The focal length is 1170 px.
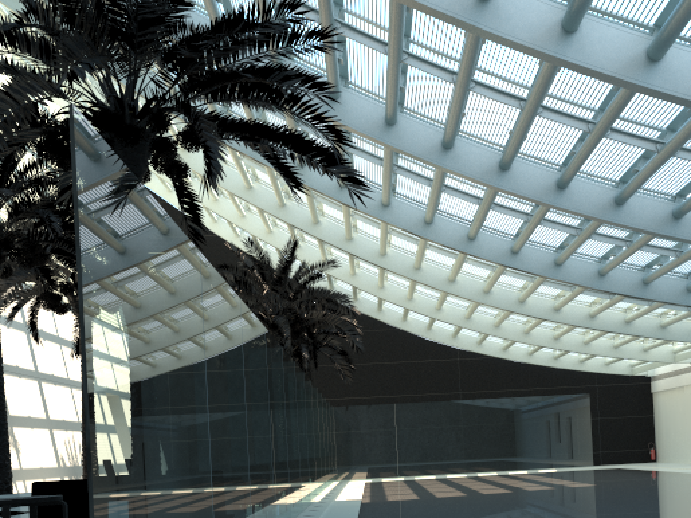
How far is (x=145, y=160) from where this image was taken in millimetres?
13112

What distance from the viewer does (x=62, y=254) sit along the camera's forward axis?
19.5 m

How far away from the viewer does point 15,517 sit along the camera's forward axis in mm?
17603

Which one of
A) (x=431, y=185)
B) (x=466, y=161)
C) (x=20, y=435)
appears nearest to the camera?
(x=466, y=161)

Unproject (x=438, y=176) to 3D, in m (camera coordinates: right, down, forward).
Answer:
(1.62, -1.41, 20.64)

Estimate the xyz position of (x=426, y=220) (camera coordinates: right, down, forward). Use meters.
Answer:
(1.68, -0.78, 24.59)

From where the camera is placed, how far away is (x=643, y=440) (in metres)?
42.4

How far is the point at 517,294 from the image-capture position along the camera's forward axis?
100 ft

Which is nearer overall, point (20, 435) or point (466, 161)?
point (466, 161)

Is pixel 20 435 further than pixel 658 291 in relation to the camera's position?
Yes

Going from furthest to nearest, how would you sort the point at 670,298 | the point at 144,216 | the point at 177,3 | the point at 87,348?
the point at 670,298 > the point at 177,3 > the point at 144,216 > the point at 87,348

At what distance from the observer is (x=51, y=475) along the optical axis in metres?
27.5

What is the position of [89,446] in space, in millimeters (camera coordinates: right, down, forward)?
(-1159, 852, 5381)

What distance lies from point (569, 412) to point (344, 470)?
8355 mm

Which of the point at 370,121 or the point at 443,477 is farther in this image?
the point at 443,477

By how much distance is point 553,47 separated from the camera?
12666 mm

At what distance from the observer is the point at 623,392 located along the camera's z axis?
140 feet

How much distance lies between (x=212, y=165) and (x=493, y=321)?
26.0 m

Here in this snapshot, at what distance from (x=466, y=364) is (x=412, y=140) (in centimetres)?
2508

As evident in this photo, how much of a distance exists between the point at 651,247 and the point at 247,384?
11.5 metres

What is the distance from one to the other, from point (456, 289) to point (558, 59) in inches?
717

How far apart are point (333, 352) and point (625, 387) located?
11350 millimetres

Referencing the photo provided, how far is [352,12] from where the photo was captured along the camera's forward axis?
1603 cm
